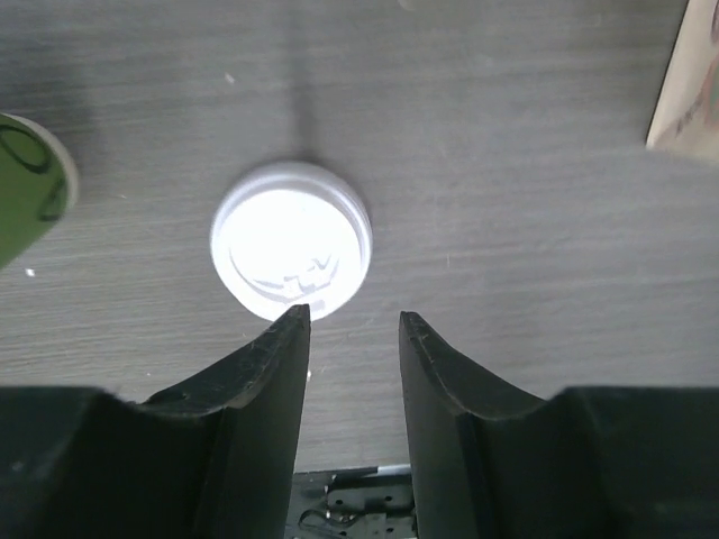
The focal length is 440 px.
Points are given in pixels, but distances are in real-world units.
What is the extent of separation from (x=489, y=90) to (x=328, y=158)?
0.094 m

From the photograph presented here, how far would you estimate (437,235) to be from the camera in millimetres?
269

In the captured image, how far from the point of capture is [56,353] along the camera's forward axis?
0.294 meters

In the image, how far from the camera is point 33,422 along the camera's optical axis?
33mm

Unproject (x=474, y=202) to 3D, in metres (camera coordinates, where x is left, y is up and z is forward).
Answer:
(-0.067, 0.039, 0.261)

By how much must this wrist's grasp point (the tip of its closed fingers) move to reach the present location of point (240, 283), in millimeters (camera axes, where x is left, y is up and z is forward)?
(64, 10, 96)

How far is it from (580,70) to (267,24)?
0.164 metres

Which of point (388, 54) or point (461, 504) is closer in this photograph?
point (461, 504)

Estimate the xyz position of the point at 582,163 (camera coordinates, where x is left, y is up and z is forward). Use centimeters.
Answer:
(-12.8, 6.1, 25.4)

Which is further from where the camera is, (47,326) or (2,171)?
(47,326)

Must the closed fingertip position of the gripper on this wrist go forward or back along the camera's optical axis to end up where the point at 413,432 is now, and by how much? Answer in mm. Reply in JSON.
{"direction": "back", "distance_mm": 40}

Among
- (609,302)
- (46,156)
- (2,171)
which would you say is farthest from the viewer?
(609,302)

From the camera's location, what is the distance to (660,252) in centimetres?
28.0

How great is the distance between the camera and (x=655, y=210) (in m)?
0.268

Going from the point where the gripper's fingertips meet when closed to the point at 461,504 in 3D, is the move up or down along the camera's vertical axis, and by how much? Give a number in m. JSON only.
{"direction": "down", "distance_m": 0.019}

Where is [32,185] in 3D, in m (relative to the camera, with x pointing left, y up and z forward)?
(0.157, 0.040, 0.207)

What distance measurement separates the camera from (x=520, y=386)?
0.322m

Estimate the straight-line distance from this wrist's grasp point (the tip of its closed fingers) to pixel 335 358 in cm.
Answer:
16.2

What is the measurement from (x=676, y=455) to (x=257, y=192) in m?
0.215

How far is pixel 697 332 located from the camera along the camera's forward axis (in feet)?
1.011

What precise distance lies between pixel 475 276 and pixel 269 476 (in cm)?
21.9

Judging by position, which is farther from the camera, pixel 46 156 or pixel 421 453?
pixel 46 156

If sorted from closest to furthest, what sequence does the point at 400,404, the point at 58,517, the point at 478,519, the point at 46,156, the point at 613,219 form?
the point at 58,517
the point at 478,519
the point at 46,156
the point at 613,219
the point at 400,404

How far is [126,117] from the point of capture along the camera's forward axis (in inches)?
9.17

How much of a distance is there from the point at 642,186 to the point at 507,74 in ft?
0.359

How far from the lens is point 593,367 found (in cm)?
31.8

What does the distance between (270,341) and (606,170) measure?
0.768 feet
